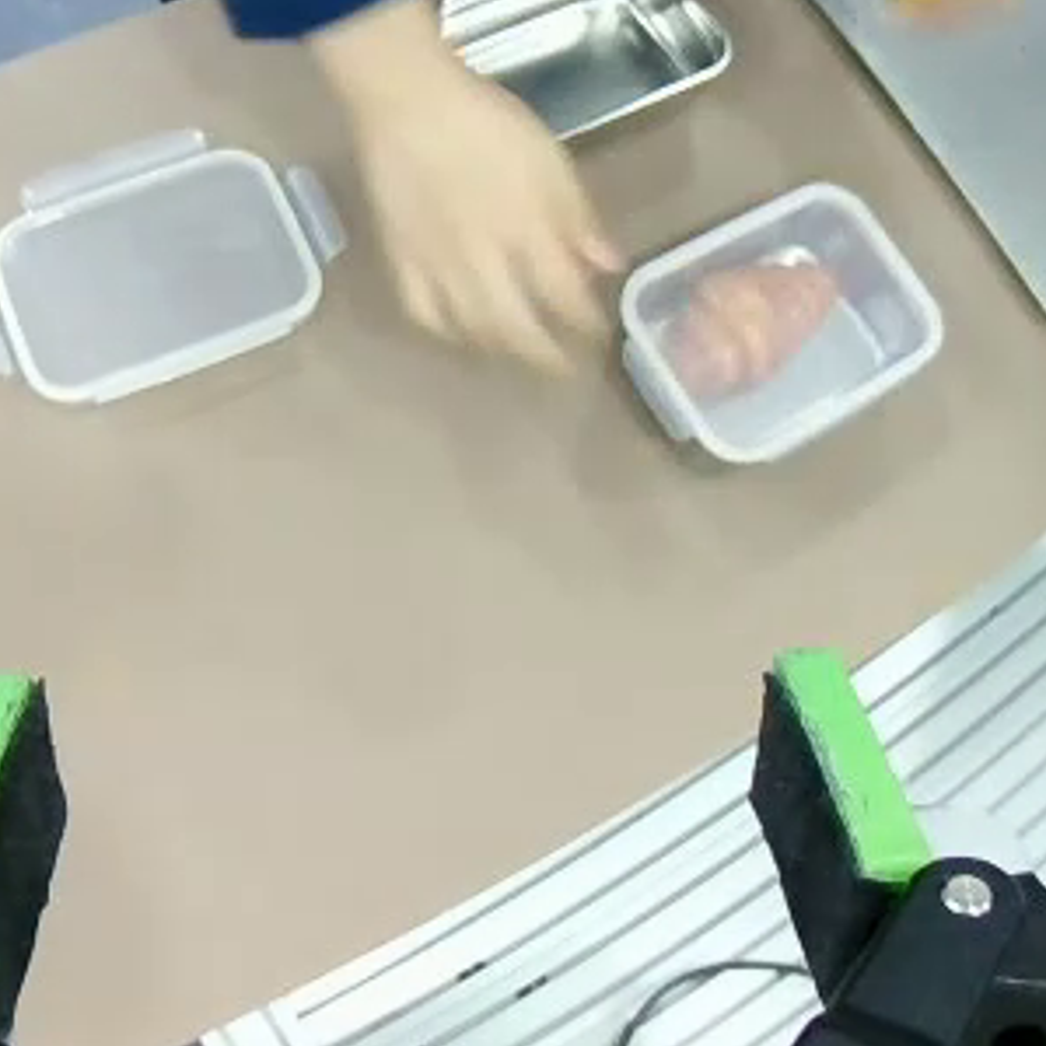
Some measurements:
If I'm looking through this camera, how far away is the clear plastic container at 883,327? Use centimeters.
Close to 77.6 centimeters.

